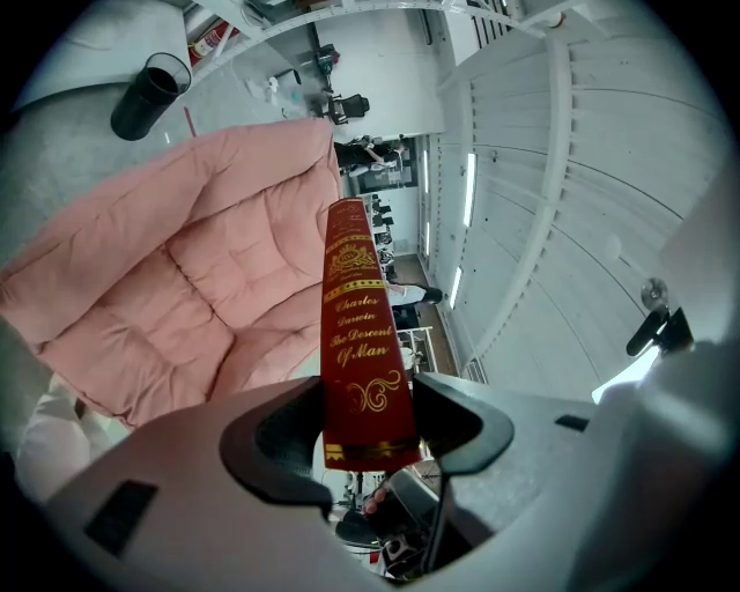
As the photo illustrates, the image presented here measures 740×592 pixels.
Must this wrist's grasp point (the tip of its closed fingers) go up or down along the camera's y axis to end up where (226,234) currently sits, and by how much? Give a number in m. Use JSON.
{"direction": "up", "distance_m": 0.207}

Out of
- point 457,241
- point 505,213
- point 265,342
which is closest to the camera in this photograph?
point 265,342

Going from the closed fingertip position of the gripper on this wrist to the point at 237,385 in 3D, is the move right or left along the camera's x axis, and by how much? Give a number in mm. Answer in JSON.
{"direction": "left", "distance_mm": 345}

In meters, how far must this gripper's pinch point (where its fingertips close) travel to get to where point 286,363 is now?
0.472

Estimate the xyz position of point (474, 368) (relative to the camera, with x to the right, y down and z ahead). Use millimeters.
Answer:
(2364, 1699, 3384)

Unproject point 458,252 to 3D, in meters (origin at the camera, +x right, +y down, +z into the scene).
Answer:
(2.196, -0.984, 3.960)

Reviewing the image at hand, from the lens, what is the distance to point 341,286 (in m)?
0.125

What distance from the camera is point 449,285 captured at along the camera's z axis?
467.3cm

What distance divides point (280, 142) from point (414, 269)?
4906 millimetres

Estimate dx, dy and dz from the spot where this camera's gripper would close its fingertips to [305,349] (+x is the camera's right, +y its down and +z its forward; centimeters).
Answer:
(-21.0, 13.0, 41.7)

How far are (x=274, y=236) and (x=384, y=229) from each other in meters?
3.883

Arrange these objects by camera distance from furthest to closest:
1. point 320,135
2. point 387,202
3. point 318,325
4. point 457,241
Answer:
point 387,202 > point 457,241 > point 318,325 > point 320,135

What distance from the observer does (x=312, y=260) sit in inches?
20.98

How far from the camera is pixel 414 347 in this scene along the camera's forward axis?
4423mm

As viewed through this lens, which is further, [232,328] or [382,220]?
[382,220]

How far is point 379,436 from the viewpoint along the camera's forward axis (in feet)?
0.272

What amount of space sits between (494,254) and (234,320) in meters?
3.518

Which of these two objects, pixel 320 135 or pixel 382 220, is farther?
pixel 382 220

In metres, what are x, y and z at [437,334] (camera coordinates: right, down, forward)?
(1.974, 1.215, 4.757)

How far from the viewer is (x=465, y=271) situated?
155.51 inches

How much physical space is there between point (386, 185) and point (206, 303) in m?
5.393

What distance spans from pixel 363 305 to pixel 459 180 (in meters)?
4.380

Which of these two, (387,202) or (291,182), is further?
(387,202)

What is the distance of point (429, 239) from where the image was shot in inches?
181.13

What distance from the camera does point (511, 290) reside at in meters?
2.099

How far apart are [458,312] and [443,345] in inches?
39.40

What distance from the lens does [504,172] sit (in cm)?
187.7
